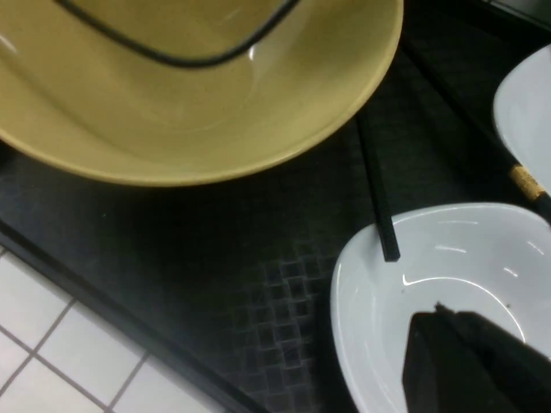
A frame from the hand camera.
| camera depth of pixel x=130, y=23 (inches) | 13 |
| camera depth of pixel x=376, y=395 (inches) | 9 |
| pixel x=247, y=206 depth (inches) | 12 |
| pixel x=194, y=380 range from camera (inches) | 10 |
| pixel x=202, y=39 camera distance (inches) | 13 |
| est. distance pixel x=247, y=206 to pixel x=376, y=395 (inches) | 5 |
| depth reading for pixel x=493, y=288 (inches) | 11 |
